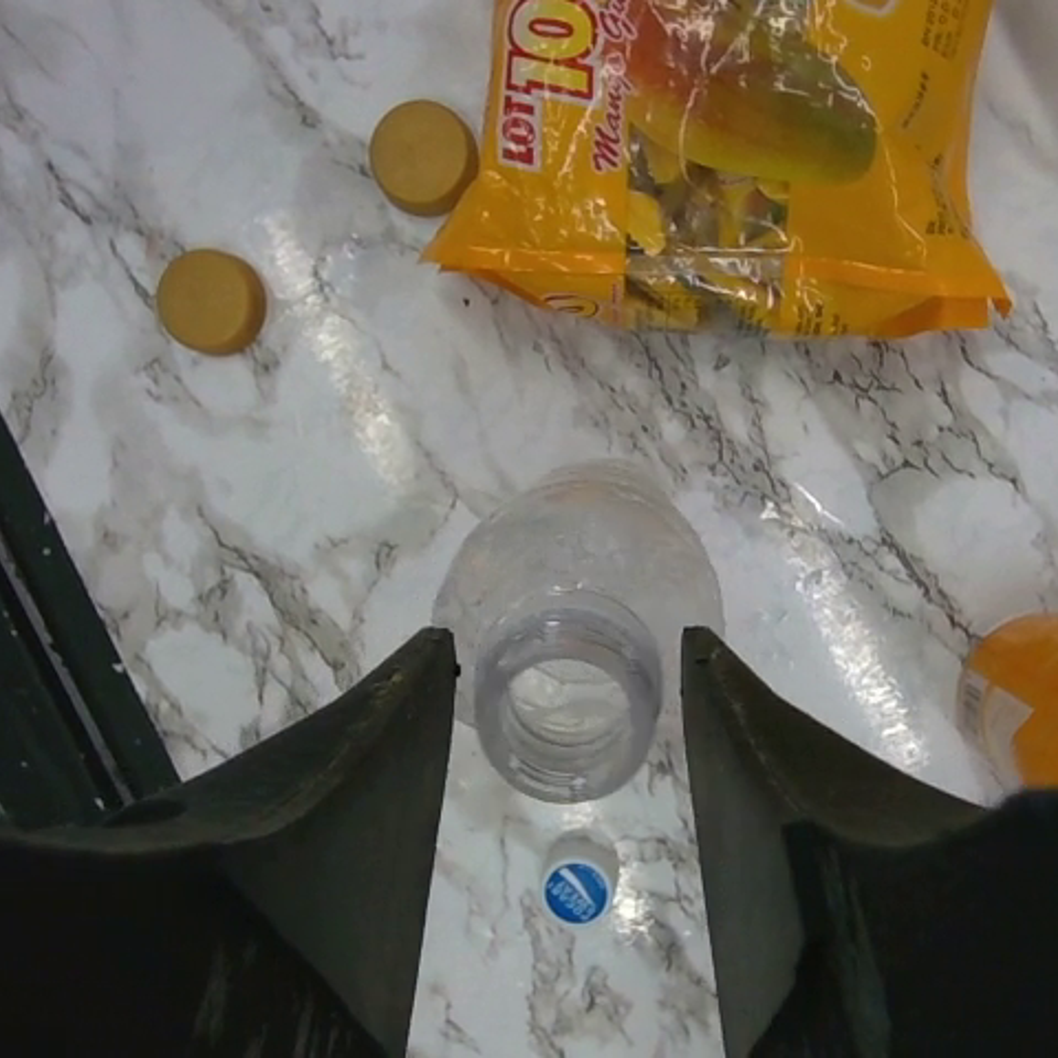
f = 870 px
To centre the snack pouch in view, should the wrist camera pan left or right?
right
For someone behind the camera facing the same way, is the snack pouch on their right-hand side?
yes
